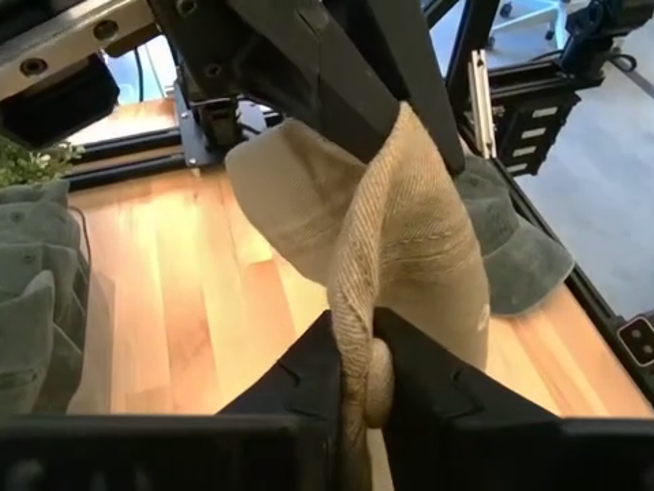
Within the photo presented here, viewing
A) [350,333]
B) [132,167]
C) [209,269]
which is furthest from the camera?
[132,167]

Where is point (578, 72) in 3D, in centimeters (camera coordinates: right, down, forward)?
(41.4, -28.4, 73.2)

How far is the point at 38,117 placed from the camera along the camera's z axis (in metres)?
0.125

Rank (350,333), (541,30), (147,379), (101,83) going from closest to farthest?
(350,333) → (101,83) → (147,379) → (541,30)

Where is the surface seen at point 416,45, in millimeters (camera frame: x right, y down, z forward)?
(22, -49, 108)

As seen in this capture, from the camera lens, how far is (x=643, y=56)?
7.382 ft

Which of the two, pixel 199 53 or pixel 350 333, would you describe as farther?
pixel 199 53

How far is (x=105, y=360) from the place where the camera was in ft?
1.535

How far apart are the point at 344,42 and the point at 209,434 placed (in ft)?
0.318

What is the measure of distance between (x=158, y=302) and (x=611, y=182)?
5.893ft

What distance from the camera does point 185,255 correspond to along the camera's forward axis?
0.550 metres

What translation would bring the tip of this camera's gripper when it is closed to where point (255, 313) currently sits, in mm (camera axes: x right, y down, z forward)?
(-91, 57, 397)

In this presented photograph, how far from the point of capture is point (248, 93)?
5.56 inches

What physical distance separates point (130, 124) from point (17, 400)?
493 mm

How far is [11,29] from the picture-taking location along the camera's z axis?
0.341 feet

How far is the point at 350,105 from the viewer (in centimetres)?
10.6

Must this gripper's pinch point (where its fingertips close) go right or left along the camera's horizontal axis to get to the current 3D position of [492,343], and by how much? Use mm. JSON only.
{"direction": "right", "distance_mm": 176}

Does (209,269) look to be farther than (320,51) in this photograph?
Yes

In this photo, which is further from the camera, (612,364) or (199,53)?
(612,364)

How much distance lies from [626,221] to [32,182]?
180.1 cm

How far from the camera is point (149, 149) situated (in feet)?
2.129

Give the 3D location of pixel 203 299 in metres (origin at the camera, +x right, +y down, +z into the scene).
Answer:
(-0.145, 0.063, 0.515)

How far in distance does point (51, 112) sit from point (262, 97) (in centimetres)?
6.2

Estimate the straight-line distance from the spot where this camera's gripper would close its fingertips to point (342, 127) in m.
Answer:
0.051

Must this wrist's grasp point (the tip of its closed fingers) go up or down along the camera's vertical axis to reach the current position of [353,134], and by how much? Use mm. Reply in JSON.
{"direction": "up", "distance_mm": 48}

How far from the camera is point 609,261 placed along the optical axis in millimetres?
1492

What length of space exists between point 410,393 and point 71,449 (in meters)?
0.050
